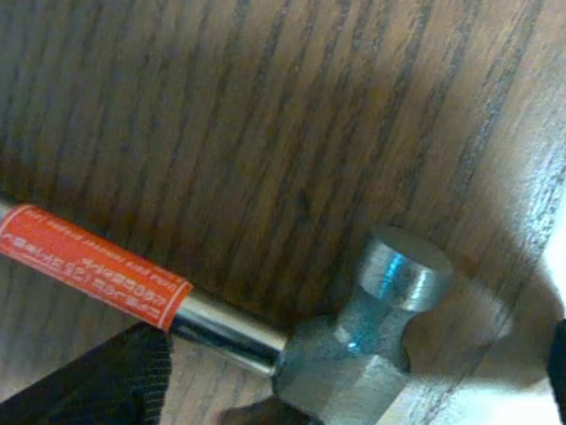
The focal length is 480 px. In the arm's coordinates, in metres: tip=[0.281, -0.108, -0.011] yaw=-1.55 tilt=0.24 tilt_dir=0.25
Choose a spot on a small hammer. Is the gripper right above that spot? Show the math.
Small hammer: at (335, 365)
Spot straight below the gripper: (354, 361)
Gap right in the picture ≈ -0.003 m
Gap up in the picture ≈ 0.005 m
Picture right, in the arm's axes = (cos(yaw), sin(yaw)) = (cos(-1.55), sin(-1.55)) = (0.021, -1.000)
Picture up, in the arm's axes = (-sin(yaw), cos(yaw)) = (1.000, 0.021)
Move = gap right × picture right + gap up × picture up = -0.003 × (0.021, -1.000) + 0.005 × (1.000, 0.021) = (0.005, 0.003) m
Goal = tip + move = (0.281, -0.108) + (0.005, 0.003) = (0.286, -0.105) m
Distance to move = √(0.005² + 0.003²) = 0.006 m
Lined up (within 0.02 m)? 0.006 < 0.02, so yes
